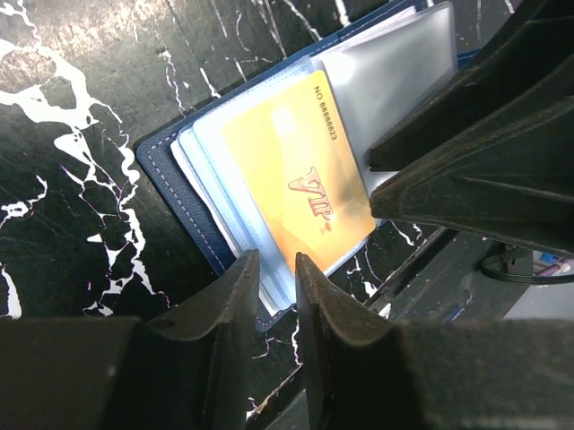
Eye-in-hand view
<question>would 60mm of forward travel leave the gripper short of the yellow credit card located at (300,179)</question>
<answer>No.</answer>
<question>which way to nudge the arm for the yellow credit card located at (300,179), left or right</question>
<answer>The yellow credit card located at (300,179)? right.</answer>
